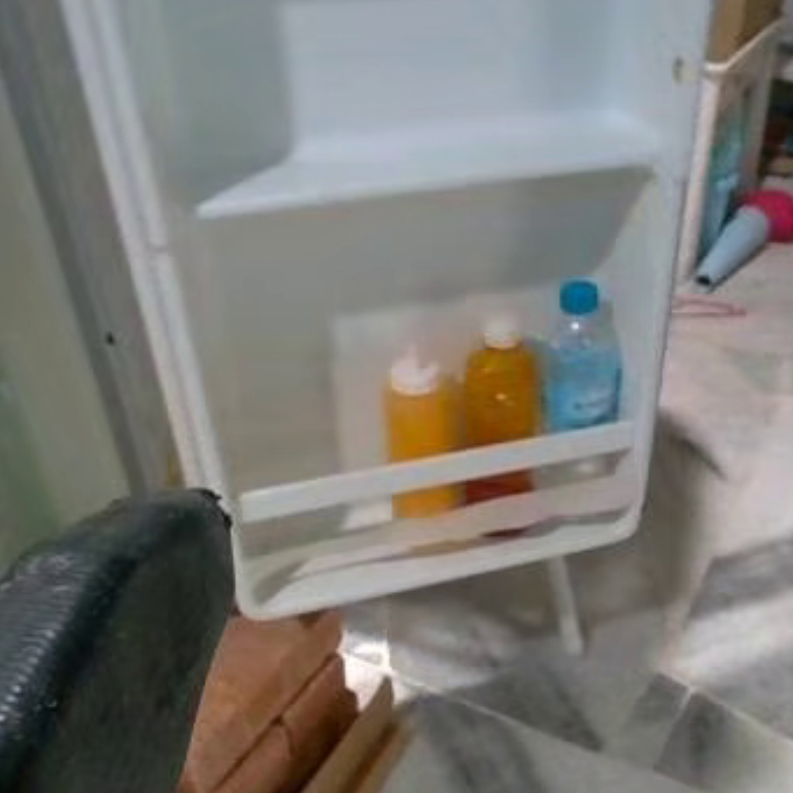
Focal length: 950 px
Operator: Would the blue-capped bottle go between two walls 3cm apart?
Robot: No.
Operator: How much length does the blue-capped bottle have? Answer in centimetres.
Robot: About 11.8cm.
